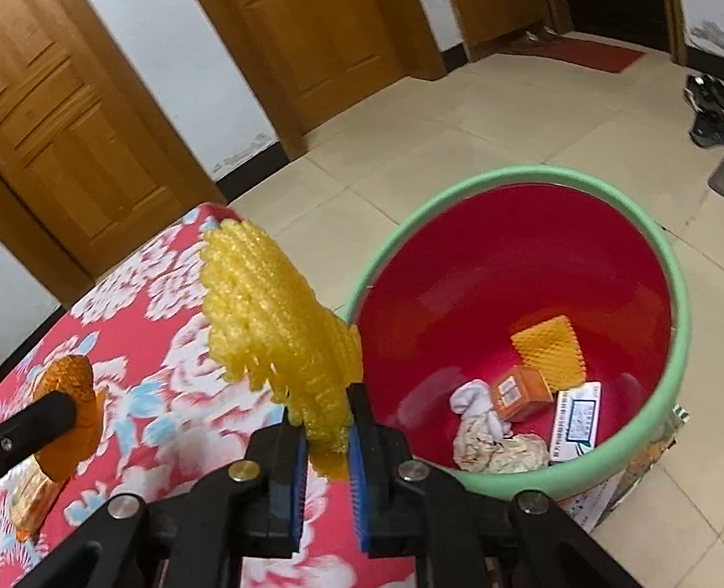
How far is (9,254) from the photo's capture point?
1.288 metres

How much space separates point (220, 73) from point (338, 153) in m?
0.632

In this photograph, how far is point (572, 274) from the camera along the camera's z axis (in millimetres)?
333

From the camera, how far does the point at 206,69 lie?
4.454 ft

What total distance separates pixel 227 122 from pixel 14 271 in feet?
4.125

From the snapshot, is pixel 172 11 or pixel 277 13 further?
pixel 277 13

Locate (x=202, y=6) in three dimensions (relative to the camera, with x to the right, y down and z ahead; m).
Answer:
(-0.611, -1.169, 1.191)

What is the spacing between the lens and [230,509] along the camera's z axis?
6.6 centimetres

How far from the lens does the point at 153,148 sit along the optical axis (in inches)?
62.11

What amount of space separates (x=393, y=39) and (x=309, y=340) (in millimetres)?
2267

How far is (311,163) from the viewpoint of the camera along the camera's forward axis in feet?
5.526

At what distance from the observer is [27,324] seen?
1.500 meters

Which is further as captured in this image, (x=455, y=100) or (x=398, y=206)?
(x=455, y=100)

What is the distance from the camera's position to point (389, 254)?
322 mm

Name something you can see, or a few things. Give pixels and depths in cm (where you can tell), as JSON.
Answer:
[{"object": "yellow foam net", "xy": [271, 325]}, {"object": "red bin", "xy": [516, 260], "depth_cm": 35.1}]

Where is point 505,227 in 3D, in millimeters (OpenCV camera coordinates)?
(126, -57, 327)

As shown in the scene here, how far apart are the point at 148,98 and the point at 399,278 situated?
153.4cm

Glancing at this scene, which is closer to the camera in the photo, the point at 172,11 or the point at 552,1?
the point at 172,11
